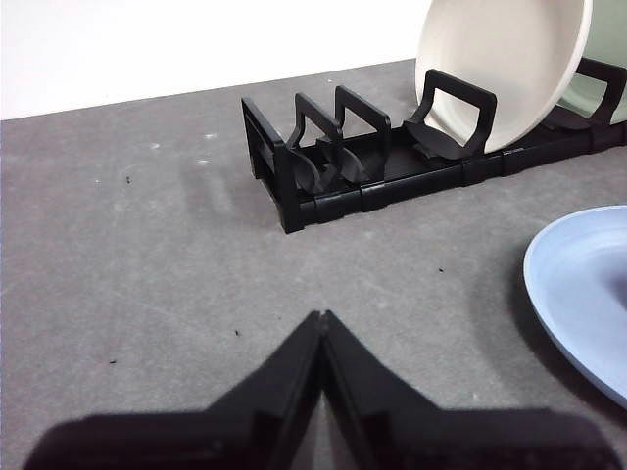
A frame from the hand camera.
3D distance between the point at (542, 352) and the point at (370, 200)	7 inches.
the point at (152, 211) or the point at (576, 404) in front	The point at (576, 404).
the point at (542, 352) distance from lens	10 inches.
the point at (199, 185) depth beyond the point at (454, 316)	7 inches.
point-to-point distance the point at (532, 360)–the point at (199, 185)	13 inches.
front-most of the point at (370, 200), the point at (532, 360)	The point at (532, 360).
